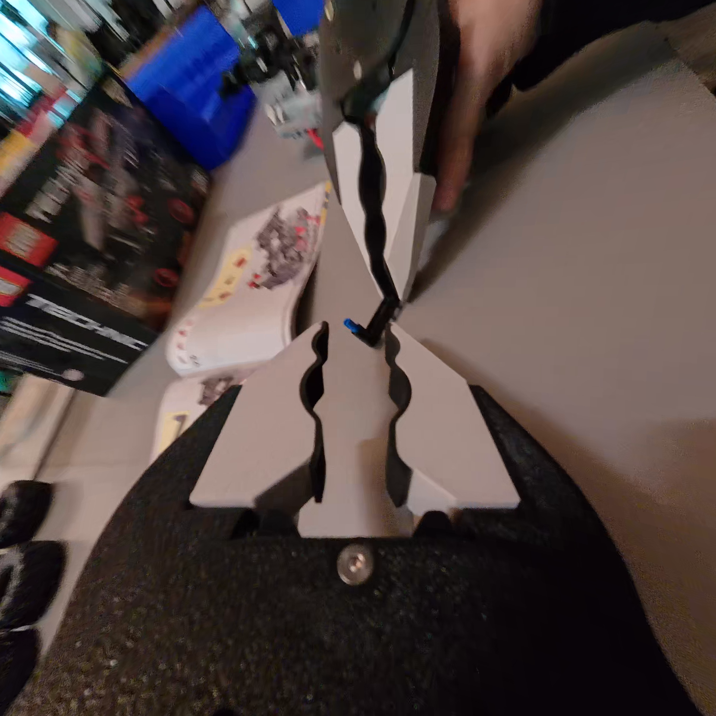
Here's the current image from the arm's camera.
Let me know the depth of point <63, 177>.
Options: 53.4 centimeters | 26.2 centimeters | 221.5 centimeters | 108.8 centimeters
26.2 centimeters
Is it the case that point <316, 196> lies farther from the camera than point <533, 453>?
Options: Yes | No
Yes
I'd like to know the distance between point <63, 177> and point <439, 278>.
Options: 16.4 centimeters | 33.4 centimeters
33.4 centimeters
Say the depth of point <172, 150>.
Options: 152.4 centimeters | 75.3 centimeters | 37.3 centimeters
37.3 centimeters
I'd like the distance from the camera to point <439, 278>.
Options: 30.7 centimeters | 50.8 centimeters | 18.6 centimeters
18.6 centimeters
